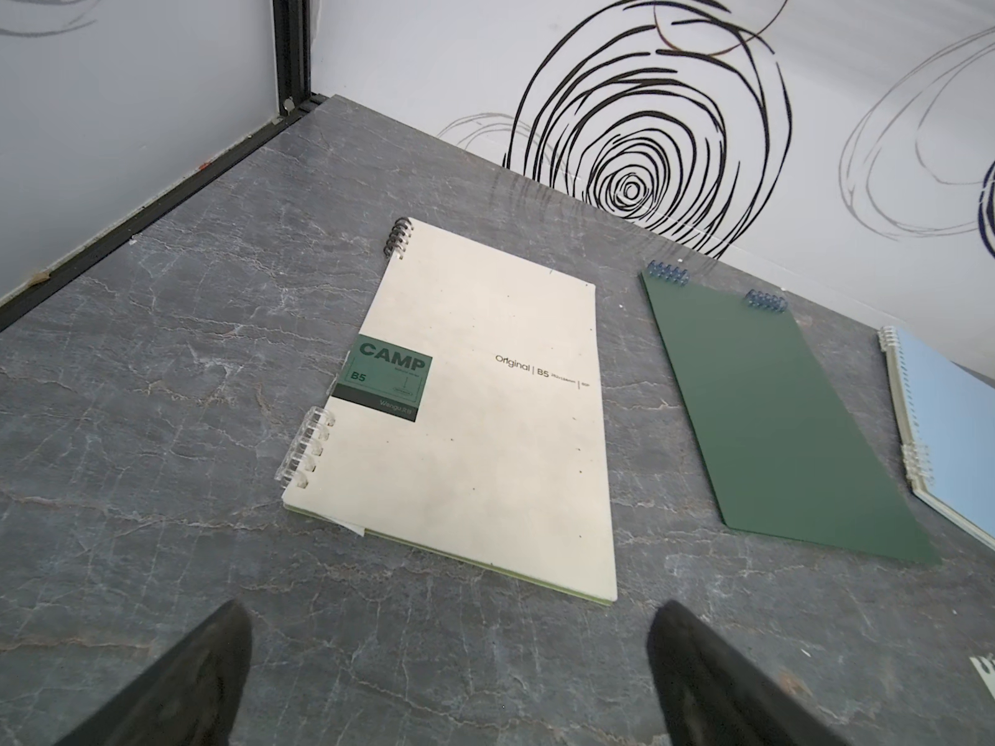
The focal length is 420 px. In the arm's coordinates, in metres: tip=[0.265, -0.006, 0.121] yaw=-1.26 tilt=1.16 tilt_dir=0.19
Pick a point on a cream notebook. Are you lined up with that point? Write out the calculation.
Cream notebook: at (493, 420)
Spot straight below the gripper: (378, 670)
Error right in the image ≈ 0.060 m
Error up in the image ≈ 0.131 m
Image right, in the arm's axes = (cos(yaw), sin(yaw)) = (cos(-1.26), sin(-1.26)) = (0.306, -0.952)
Image up, in the arm's axes = (-sin(yaw), cos(yaw)) = (0.952, 0.306)
Move = error right · image right + error up · image up = 0.060 · (0.306, -0.952) + 0.131 · (0.952, 0.306) = (0.143, -0.017) m
New position = tip + move = (0.265, -0.006) + (0.143, -0.017) = (0.408, -0.023) m
Length of the move = √(0.143² + (-0.017)²) = 0.144 m
Lined up (within 0.02 m)? 0.144 ≥ 0.02, so no
